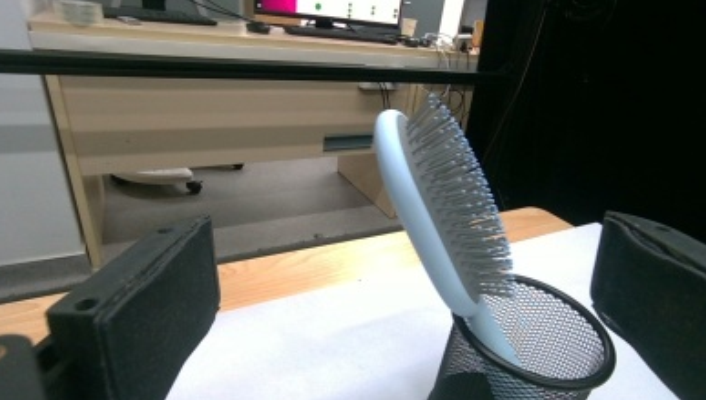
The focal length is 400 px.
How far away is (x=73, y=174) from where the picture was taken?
1.169 m

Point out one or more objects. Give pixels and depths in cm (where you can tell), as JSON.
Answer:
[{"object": "monitor", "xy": [332, 2]}, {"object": "hairbrush", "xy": [446, 212], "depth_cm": 18.2}]

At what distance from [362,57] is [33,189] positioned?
1057mm

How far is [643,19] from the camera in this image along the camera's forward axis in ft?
3.753

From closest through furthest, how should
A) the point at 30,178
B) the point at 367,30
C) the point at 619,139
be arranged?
the point at 30,178 < the point at 619,139 < the point at 367,30

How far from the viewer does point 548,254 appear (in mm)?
481

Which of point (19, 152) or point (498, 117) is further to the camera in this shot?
point (498, 117)

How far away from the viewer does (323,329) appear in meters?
0.333

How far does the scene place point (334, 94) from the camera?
1.435 metres

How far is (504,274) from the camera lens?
7.79 inches

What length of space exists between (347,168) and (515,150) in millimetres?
938

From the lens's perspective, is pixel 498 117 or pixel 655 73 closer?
pixel 655 73

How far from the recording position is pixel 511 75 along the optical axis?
1.316m

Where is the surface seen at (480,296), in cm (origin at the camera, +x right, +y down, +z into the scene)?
(7.3, 5.5, 22.2)

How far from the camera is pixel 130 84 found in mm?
1140

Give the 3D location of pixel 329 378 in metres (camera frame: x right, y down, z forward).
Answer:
(-0.017, 0.132, 0.289)

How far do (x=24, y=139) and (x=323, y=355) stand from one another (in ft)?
3.806

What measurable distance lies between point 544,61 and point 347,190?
1.076 metres
